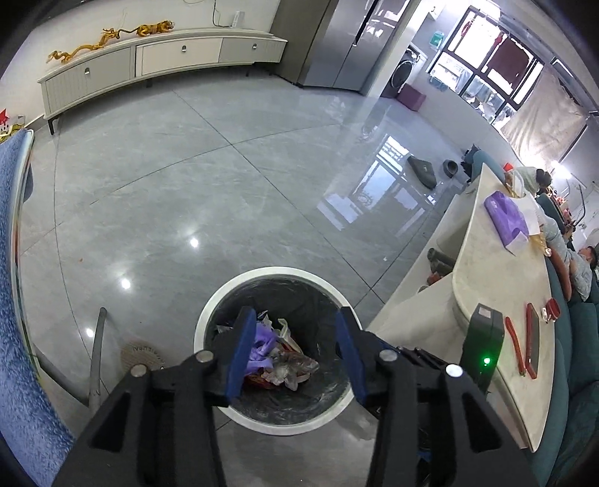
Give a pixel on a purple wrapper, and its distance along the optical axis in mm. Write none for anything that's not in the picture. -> x=260, y=347, 363 mm
